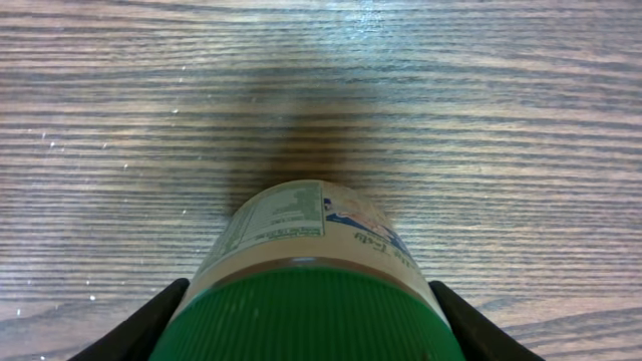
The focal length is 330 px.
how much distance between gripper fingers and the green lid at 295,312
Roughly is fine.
4 centimetres

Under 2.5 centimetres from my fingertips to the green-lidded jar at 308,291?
No

